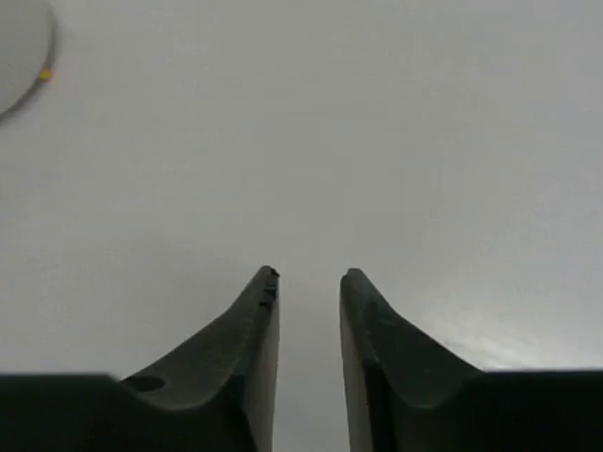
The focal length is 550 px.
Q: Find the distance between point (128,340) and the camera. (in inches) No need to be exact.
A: approximately 15 in
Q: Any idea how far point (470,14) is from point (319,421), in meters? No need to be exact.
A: approximately 0.30 m
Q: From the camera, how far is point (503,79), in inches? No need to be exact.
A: approximately 15 in
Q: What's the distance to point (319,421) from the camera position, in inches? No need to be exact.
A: approximately 14 in
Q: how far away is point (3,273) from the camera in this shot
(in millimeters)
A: approximately 426 mm
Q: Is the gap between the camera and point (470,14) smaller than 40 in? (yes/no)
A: yes
